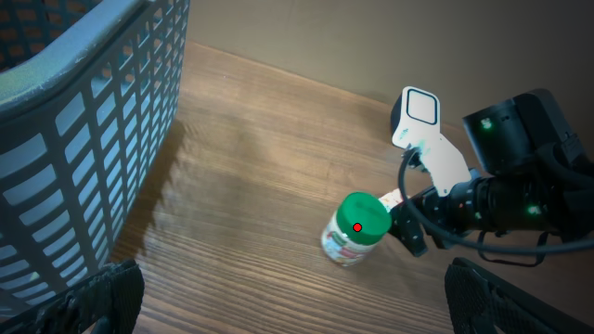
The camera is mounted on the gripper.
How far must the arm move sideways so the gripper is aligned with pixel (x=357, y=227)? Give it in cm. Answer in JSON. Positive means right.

{"right_cm": 7.2}

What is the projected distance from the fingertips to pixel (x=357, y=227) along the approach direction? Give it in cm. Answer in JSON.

{"answer_cm": 21.9}

